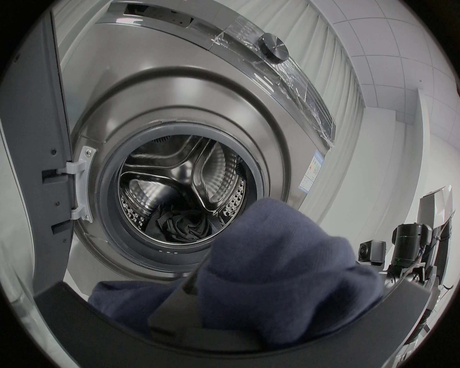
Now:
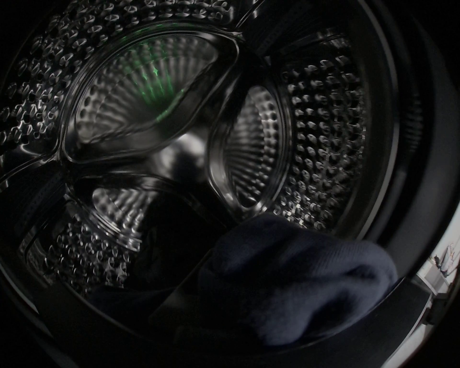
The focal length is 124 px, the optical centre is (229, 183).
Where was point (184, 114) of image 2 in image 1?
[184, 153]
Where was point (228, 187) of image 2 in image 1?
[202, 187]
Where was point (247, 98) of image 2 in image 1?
[215, 144]
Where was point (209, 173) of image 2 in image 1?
[193, 179]
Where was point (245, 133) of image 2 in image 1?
[213, 162]
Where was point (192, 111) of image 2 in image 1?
[188, 152]
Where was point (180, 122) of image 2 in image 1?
[182, 157]
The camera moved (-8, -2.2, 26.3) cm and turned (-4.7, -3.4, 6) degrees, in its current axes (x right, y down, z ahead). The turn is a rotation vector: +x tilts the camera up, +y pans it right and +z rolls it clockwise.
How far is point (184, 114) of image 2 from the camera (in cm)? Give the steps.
Same point in image 1: (184, 153)
Lens distortion: too large to triangulate
Depth by eye ≈ 16.8 cm
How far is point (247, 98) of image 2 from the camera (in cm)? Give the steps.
Same point in image 1: (215, 144)
Lens distortion: too large to triangulate
Depth by eye ≈ 21.7 cm
